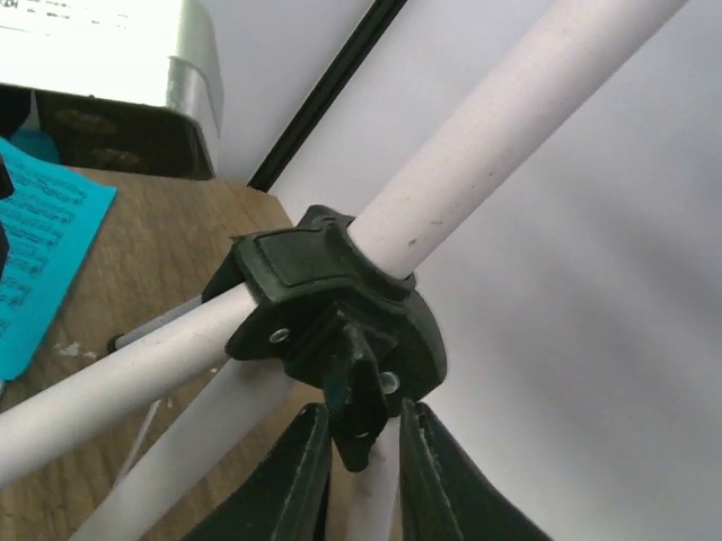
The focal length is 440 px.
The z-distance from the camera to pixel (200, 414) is 0.130 meters.
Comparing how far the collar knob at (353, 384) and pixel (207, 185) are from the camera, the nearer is the collar knob at (353, 384).
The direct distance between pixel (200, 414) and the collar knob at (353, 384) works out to 0.067 meters.
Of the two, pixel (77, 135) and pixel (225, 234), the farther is pixel (225, 234).
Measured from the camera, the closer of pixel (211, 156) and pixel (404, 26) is pixel (211, 156).
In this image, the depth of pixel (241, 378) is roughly 0.126 meters.
